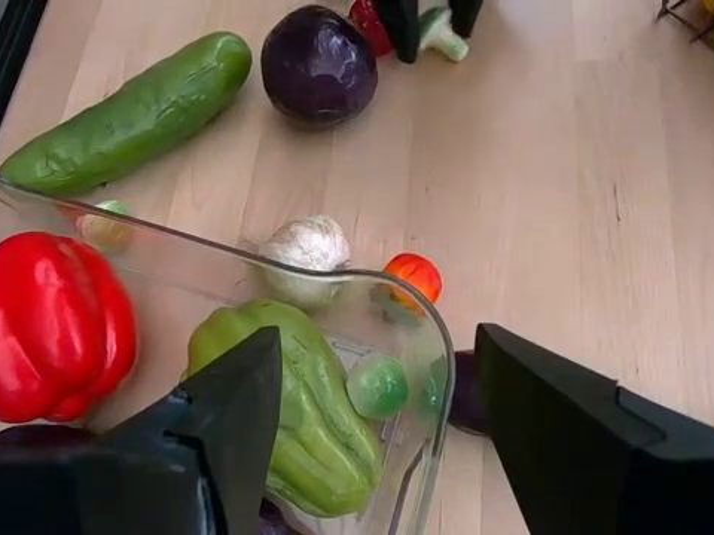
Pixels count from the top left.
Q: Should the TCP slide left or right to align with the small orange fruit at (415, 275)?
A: right
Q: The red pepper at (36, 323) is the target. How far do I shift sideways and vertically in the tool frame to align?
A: 13.6 cm to the left; 4.0 cm down
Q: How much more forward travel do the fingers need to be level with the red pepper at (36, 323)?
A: about 9.0 cm
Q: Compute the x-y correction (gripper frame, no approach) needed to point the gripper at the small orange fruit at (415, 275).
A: 3.2 cm to the right; 3.1 cm down
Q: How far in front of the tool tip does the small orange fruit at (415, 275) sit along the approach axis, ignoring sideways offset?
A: about 12.4 cm
